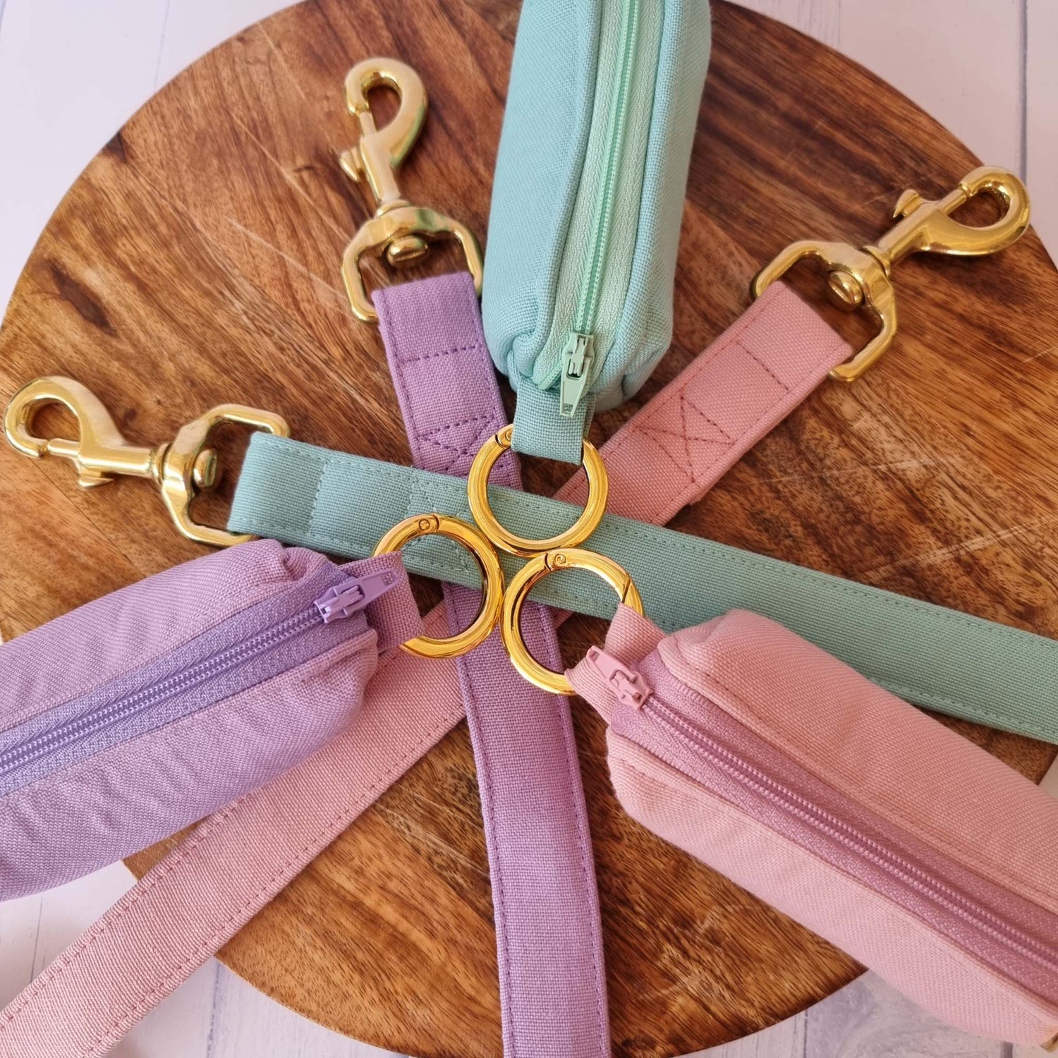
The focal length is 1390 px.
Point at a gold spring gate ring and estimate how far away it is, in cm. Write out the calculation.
Location: (531, 582)
Opposite edges: (511, 664), (597, 554)
Apparent span = sqrt((597 - 511)^2 + (664 - 554)^2) = 140 px
True span: about 3.2 cm
Distance = focal length * true span / apparent span = 1390 * 3.2 / 140 = 31.8 cm
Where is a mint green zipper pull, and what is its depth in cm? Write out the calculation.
Location: (575, 372)
Opposite edges: (565, 418), (582, 334)
Apparent span = sqrt((582 - 565)^2 + (418 - 334)^2) = 86 px
True span: about 1.9 cm
Distance = focal length * true span / apparent span = 1390 * 1.9 / 86 = 30.7 cm
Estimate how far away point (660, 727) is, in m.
0.294
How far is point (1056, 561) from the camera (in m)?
0.341
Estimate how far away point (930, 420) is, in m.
0.350
